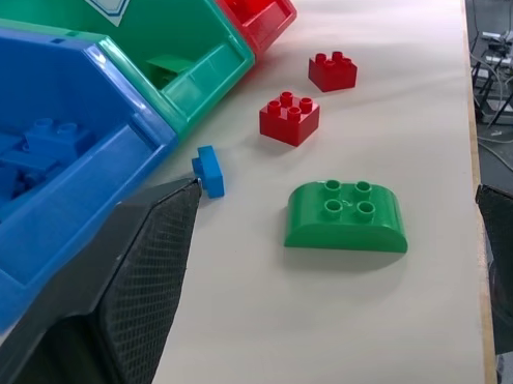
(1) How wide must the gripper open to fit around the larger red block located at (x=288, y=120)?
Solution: Best guess: 0.04 m.
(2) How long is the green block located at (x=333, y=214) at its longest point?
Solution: 0.06 m, roughly.
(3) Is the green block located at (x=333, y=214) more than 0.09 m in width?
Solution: No
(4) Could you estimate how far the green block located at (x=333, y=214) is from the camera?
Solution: I'd say 0.20 m.
